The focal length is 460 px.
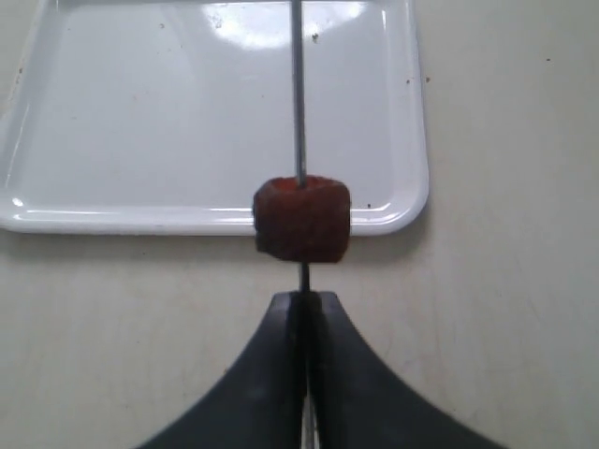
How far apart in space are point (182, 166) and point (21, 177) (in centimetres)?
9.6

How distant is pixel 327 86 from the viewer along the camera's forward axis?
29.3cm

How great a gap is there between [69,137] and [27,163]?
0.028 m

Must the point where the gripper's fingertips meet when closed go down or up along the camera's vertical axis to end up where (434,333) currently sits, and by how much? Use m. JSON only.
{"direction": "down", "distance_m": 0.034}

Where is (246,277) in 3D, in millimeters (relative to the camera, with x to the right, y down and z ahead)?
(-28, 40, 251)

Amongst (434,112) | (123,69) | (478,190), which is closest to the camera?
(478,190)

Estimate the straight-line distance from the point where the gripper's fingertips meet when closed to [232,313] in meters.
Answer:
0.132

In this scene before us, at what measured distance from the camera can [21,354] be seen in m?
0.242

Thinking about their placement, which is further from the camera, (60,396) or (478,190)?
(478,190)

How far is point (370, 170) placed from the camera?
26.9cm

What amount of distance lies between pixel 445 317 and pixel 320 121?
133 millimetres

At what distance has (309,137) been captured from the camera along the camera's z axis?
0.280m

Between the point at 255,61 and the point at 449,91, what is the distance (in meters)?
0.125

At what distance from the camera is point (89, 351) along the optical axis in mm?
241

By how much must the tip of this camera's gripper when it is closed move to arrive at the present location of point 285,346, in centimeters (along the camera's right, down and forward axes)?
(-0.4, -0.5, -3.2)

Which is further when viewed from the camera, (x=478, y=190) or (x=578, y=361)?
(x=478, y=190)

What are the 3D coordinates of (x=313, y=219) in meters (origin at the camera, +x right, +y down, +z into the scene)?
(0.003, 0.003, 0.097)

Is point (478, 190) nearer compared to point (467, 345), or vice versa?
point (467, 345)

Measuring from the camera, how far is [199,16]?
320 mm

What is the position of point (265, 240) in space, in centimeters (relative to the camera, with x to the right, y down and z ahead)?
(-0.7, 0.8, 9.9)

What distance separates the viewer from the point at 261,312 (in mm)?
243

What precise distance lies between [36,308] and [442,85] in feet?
0.880

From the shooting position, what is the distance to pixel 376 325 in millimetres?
237

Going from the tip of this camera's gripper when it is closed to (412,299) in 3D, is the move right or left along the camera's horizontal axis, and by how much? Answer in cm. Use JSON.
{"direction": "right", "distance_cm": 5.8}

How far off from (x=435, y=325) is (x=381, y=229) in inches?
2.18

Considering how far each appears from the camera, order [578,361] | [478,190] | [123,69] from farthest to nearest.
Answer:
[123,69] > [478,190] > [578,361]

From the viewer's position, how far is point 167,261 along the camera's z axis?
0.842 ft
